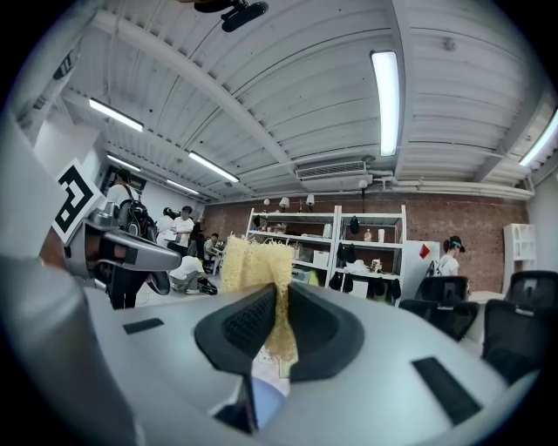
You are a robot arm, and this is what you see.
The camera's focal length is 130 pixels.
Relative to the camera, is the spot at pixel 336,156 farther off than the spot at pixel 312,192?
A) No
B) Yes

A)

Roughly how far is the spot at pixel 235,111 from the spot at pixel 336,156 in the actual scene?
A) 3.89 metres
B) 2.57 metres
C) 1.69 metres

C)

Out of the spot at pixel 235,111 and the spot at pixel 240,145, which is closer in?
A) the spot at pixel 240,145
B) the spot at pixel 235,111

B)

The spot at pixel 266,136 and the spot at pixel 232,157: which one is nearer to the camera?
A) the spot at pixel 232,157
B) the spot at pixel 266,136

B)

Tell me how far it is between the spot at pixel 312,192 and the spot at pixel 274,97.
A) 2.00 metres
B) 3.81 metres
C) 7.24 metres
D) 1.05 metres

A)

